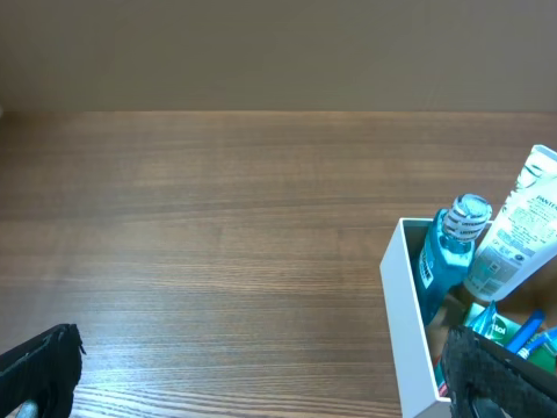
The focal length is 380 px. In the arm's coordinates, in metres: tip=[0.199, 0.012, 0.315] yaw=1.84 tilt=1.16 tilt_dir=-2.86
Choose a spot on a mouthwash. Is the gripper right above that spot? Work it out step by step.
Mouthwash: pixel (442, 265)
Spot straight below the gripper: below the picture
Gap right in the picture ≈ 0.161 m
Gap up in the picture ≈ 0.152 m
Picture right, in the arm's axes = (cos(yaw), sin(yaw)) = (cos(1.84), sin(1.84)) = (-0.266, 0.964)
Picture up, in the arm's axes = (-sin(yaw), cos(yaw)) = (-0.964, -0.266)
Move = gap right × picture right + gap up × picture up = 0.161 × (-0.266, 0.964) + 0.152 × (-0.964, -0.266) = (-0.189, 0.115) m
Target = tip + move = (0.199, 0.012) + (-0.189, 0.115) = (0.010, 0.127) m
Length of the move = √((-0.189)² + 0.115²) = 0.221 m
Lined up (within 0.02 m)? 0.221 ≥ 0.02, so no
